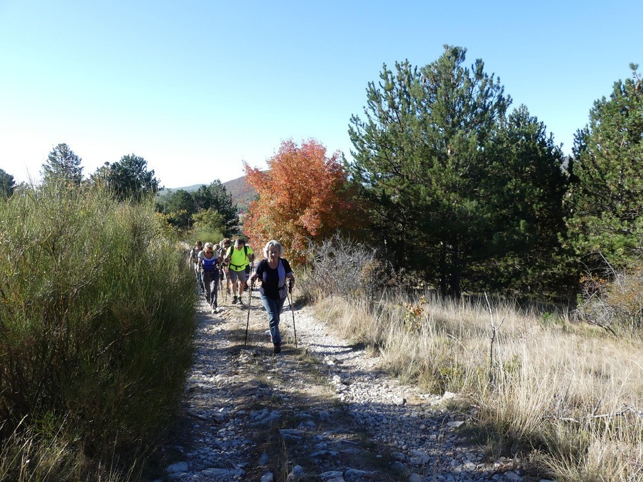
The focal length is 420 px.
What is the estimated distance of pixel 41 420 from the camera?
2.89 meters

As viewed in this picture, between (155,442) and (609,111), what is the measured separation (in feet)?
51.9

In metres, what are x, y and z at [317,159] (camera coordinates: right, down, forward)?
(-0.13, -2.61, 13.41)

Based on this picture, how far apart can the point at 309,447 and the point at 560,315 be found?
32.9 ft

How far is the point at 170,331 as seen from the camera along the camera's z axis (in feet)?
16.4

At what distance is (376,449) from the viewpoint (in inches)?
143

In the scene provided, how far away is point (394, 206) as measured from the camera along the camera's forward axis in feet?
50.4

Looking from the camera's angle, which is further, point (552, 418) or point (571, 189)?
point (571, 189)

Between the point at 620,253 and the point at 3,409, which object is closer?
the point at 3,409

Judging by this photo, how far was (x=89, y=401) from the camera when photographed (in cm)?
298

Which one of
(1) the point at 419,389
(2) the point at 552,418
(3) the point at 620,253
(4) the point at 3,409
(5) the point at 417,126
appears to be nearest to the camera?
(4) the point at 3,409

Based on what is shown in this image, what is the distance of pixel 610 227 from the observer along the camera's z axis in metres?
11.8

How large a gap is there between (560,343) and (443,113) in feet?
32.7

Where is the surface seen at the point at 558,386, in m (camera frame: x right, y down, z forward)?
(2.31, 1.42, 4.07)

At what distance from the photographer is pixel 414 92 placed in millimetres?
14475

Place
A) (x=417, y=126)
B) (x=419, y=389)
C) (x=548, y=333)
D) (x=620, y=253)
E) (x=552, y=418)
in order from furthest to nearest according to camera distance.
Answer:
1. (x=417, y=126)
2. (x=620, y=253)
3. (x=548, y=333)
4. (x=419, y=389)
5. (x=552, y=418)

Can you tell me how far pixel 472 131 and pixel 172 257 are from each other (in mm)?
10857

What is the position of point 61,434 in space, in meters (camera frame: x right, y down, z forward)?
(-1.82, 1.36, 2.93)

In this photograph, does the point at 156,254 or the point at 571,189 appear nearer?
the point at 156,254

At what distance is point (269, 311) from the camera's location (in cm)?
649

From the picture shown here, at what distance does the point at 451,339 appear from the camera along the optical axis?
6522mm

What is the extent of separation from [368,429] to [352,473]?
0.83 metres

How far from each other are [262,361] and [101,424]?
3344 mm
